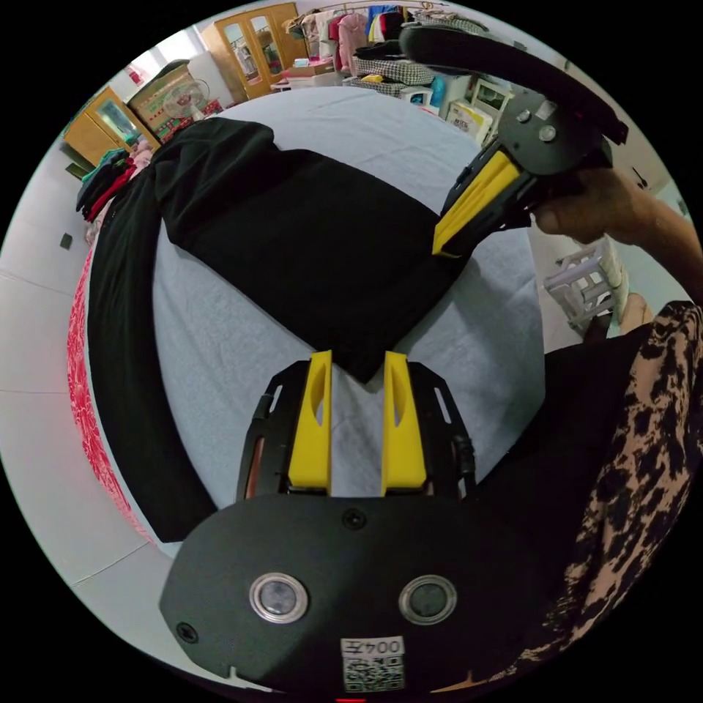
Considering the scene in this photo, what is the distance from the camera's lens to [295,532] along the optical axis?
0.04 metres

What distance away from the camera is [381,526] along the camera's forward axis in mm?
44

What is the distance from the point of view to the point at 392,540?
0.04 m

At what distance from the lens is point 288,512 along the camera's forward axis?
0.151 feet

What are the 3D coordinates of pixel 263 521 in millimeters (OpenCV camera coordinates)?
(-25, 45, 43)

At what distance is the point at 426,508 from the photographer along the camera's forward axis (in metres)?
0.05

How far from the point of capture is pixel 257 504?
47 mm

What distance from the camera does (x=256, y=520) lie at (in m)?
0.04

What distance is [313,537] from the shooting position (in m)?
0.04

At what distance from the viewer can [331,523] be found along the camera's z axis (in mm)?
45
